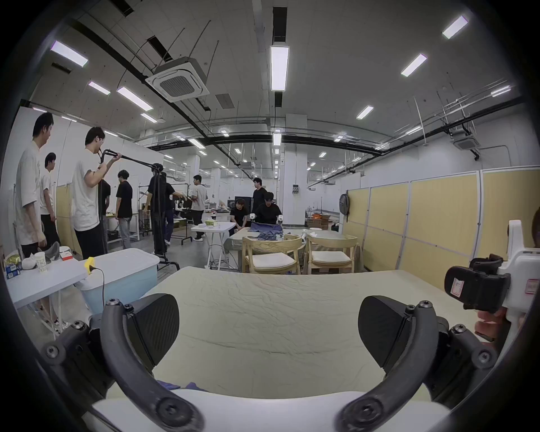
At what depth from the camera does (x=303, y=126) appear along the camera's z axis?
6486 mm

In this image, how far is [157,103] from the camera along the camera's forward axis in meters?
4.374

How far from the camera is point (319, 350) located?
461 millimetres

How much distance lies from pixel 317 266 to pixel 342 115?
287.41 inches

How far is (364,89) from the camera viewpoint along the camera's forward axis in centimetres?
374.0

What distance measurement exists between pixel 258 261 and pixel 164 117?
8211mm

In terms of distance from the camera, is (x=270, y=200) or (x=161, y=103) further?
(x=161, y=103)

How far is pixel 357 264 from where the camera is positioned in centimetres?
210.6

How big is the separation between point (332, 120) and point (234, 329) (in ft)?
27.902

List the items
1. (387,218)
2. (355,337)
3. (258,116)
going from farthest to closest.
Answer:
(258,116), (387,218), (355,337)

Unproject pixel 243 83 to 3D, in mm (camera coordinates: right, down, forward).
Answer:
(-941, -4674, 4257)

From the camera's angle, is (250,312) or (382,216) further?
(382,216)

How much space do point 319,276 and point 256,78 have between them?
19.367ft

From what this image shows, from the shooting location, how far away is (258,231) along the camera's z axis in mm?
2878

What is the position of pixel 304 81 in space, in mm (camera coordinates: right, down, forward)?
(1170, -4614, 4097)

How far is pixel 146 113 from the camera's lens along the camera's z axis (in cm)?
464.6

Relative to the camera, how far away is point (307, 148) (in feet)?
22.012

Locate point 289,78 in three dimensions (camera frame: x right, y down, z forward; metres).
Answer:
(0.652, -4.652, 4.035)

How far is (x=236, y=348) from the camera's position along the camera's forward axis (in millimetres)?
469

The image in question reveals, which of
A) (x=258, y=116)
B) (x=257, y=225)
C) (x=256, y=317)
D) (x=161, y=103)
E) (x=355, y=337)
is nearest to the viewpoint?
(x=355, y=337)

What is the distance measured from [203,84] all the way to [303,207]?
19.159 ft

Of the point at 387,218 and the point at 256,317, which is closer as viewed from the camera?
the point at 256,317

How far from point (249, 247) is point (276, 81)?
3.000 m
